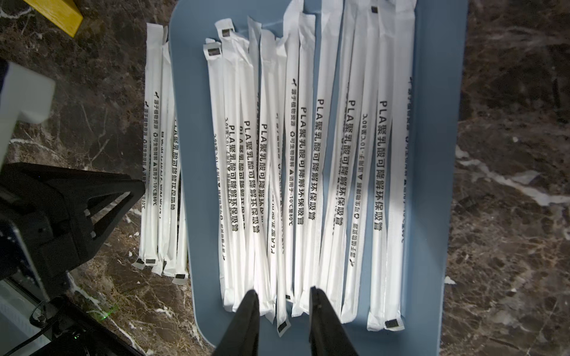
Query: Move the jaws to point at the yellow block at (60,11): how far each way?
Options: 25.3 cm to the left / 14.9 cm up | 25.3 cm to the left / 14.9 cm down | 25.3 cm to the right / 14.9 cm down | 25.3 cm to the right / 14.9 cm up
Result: 25.3 cm to the left / 14.9 cm up
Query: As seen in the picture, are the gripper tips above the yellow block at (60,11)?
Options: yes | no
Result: no
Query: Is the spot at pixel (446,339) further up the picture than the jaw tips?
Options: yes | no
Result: no
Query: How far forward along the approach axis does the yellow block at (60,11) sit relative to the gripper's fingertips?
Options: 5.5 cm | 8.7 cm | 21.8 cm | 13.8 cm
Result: 21.8 cm
